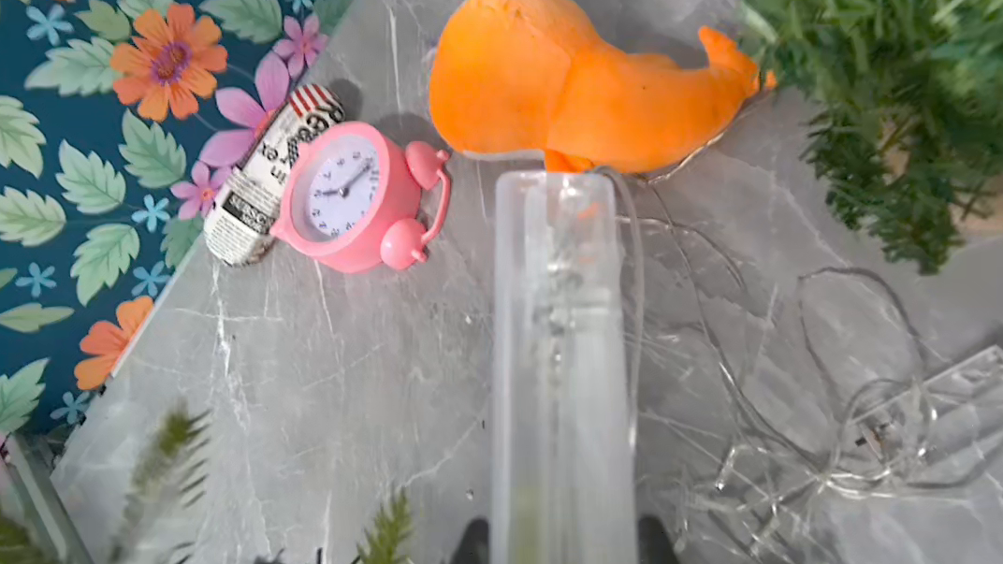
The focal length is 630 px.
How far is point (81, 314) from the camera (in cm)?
60.7
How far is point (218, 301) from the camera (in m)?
0.546
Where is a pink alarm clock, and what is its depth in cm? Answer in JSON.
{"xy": [358, 180], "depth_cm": 49.3}
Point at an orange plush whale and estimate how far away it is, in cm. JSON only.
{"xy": [532, 87], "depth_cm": 38.5}
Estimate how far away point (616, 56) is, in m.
0.398
